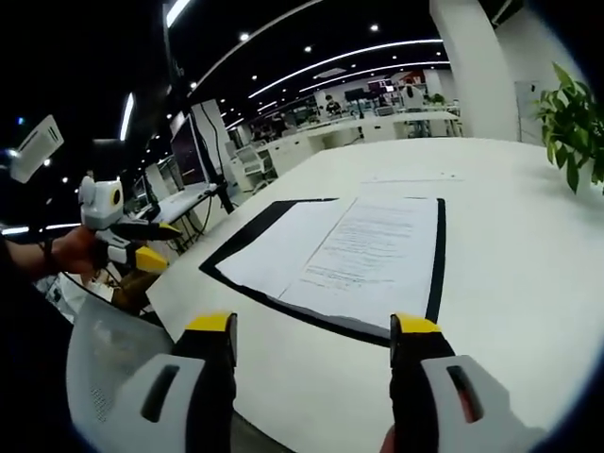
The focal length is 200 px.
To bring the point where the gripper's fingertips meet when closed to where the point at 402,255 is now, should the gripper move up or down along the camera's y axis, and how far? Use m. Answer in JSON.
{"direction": "up", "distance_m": 0.028}

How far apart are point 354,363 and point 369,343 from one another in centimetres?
2.7

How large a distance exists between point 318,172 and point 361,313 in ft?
2.172

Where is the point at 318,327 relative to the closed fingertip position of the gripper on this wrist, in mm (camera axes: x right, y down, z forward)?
(6, 53, 92)

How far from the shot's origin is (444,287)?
0.197 metres

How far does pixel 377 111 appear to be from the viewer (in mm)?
3387

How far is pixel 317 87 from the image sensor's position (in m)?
4.858

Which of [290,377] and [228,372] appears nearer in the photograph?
[228,372]

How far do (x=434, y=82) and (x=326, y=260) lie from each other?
757.0 cm

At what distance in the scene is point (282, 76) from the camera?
163.05 inches

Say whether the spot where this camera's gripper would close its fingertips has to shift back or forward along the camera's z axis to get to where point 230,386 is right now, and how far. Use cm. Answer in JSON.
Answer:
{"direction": "back", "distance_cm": 7.1}

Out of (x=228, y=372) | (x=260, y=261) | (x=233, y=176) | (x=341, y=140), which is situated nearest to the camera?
(x=228, y=372)

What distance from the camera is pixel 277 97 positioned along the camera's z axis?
484.9 centimetres

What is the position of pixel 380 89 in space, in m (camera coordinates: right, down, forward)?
(1.758, -3.510, 3.793)

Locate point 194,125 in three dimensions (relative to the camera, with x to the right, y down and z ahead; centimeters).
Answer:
(-34.6, -32.0, 46.8)

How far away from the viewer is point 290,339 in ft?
0.703

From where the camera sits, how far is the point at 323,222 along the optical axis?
0.413 metres

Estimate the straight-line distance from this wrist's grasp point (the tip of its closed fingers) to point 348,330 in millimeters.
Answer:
100

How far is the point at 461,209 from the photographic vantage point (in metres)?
0.303

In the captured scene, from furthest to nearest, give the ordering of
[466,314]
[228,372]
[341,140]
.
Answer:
[341,140], [466,314], [228,372]

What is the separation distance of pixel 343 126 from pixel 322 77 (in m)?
3.879

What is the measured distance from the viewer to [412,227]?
11.79 inches

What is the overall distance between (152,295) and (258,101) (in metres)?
5.974

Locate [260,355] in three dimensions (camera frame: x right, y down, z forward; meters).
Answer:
(-0.060, 0.151, 0.203)

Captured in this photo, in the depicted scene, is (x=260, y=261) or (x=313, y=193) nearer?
(x=260, y=261)

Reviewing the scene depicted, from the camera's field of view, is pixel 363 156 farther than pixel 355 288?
Yes

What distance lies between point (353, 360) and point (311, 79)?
21.109ft
